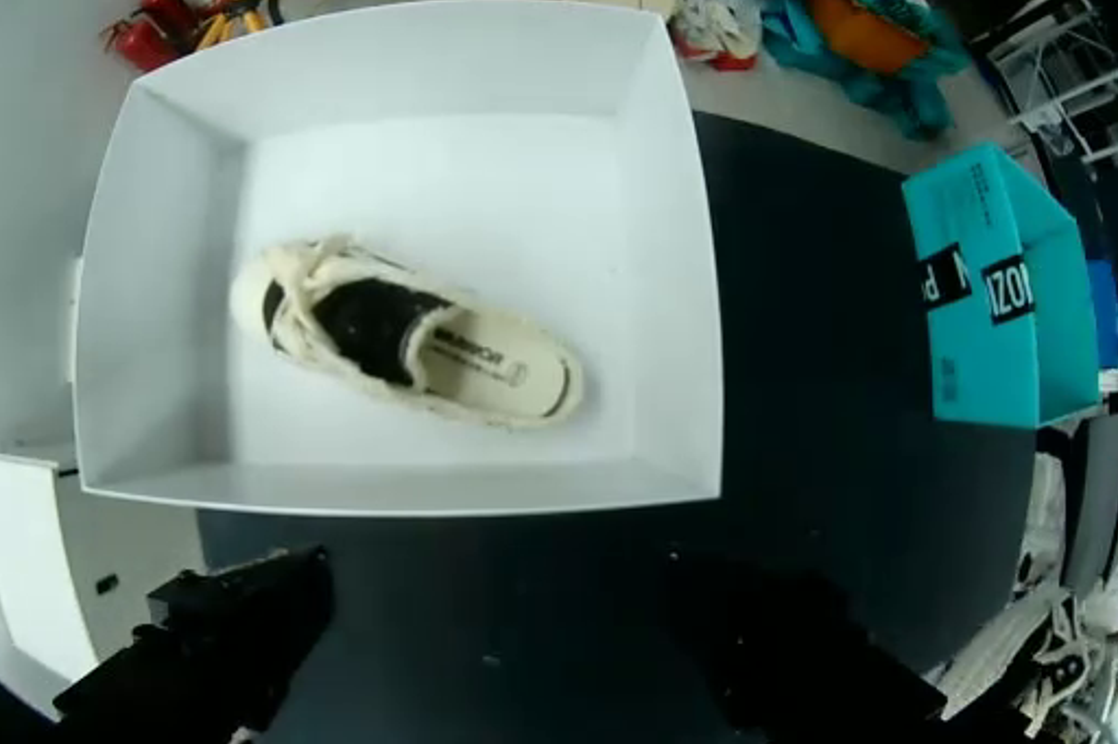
Query: How far should the jaws open to grab the shoe @ 348,315? A rough figure will do.
Result: For the shoe @ 348,315, the width is 8 centimetres.
